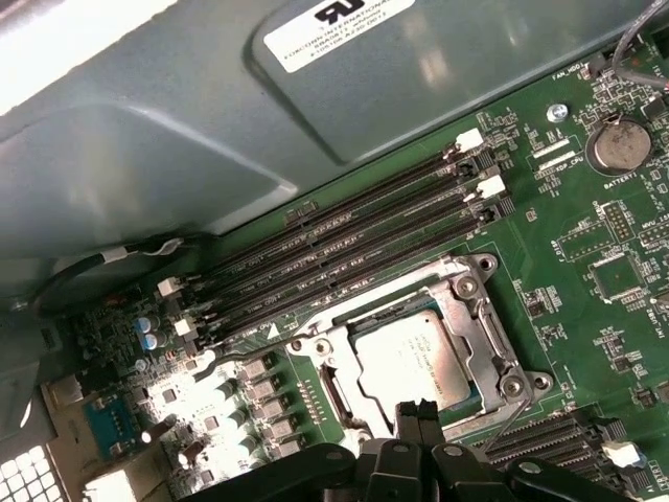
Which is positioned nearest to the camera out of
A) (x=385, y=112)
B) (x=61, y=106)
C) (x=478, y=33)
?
(x=61, y=106)

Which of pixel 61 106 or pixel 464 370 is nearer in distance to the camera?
pixel 61 106

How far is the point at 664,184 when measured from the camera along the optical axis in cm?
16.6

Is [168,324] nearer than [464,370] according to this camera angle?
No

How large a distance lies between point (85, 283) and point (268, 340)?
0.085 meters

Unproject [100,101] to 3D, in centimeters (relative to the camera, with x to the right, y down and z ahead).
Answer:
(-4.2, -2.9, 7.5)

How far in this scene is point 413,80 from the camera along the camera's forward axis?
12.5 centimetres

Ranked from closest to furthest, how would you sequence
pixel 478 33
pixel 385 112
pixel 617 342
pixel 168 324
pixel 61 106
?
1. pixel 61 106
2. pixel 478 33
3. pixel 385 112
4. pixel 617 342
5. pixel 168 324

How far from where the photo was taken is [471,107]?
0.574 feet

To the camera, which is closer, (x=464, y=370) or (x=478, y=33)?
(x=478, y=33)

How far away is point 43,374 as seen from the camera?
194 millimetres

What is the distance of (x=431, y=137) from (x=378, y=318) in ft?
0.274

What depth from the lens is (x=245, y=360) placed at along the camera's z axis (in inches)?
7.94

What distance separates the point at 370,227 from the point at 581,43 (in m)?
0.109

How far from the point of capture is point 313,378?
0.197 meters

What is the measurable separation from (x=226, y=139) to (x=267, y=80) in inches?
0.99

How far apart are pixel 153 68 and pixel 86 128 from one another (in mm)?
23

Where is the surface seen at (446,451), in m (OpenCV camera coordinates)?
(0.031, 0.053, 0.113)

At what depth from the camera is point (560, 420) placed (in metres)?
0.172

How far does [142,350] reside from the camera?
215 millimetres

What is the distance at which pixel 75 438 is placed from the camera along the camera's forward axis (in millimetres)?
198

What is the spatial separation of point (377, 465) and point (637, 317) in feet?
0.446

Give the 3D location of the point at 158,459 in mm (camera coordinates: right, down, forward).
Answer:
(-88, 102, 208)
